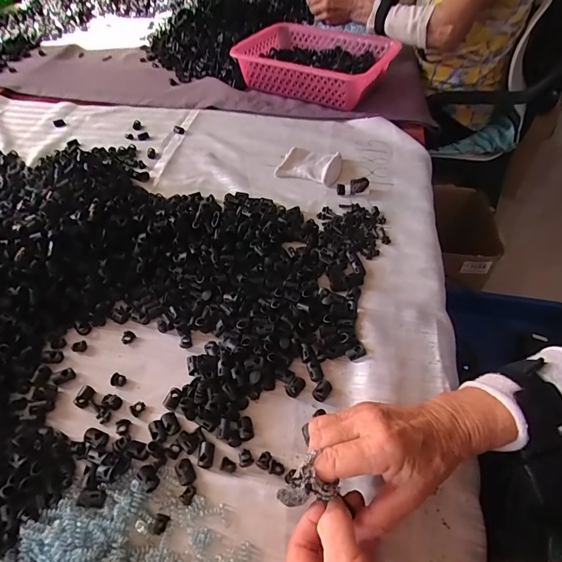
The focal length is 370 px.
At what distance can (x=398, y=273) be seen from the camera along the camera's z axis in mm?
435

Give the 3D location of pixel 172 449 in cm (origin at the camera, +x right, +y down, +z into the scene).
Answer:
(-9.8, 15.1, 32.7)

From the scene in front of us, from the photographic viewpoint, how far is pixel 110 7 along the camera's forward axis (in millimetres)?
1008

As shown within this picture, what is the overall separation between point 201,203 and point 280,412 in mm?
306

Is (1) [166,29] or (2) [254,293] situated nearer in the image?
(2) [254,293]

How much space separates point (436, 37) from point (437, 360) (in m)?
0.46

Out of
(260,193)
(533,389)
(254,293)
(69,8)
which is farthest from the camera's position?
(69,8)

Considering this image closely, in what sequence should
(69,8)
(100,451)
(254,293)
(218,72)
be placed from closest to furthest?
(100,451)
(254,293)
(218,72)
(69,8)

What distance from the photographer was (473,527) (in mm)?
290

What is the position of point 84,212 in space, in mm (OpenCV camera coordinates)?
(-243, -85, 451)

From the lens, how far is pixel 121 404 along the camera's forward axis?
14.03 inches

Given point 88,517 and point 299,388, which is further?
point 299,388

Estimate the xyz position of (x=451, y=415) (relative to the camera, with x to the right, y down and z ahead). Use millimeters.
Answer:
(131, 104, 282)

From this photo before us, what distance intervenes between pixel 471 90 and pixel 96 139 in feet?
2.16

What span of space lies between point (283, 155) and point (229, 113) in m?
0.18

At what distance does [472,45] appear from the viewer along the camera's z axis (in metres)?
0.54

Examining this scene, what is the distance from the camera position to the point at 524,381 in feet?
0.93

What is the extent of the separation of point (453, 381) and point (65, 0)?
1310 millimetres

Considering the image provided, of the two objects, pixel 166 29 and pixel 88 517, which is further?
pixel 166 29

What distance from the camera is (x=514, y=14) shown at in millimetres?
490

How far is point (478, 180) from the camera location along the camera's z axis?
108.0 centimetres

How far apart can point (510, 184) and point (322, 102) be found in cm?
77.7

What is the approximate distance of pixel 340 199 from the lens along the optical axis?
52.3cm
